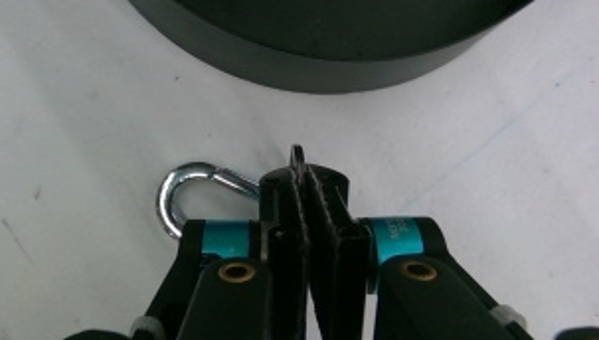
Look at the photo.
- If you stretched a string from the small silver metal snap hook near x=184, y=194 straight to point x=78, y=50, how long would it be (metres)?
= 0.052
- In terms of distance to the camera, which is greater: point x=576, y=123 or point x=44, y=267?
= point x=576, y=123
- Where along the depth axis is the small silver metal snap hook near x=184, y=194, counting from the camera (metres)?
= 0.119
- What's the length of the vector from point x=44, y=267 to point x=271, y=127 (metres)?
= 0.076
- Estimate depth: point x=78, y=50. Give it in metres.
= 0.119
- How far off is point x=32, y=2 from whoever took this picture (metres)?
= 0.118
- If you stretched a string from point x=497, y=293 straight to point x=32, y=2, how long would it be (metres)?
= 0.163
